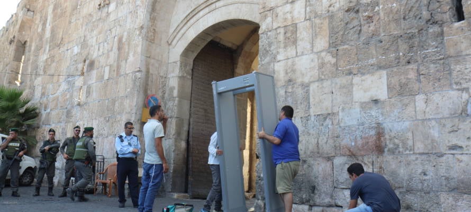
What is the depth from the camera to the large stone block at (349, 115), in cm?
529.3
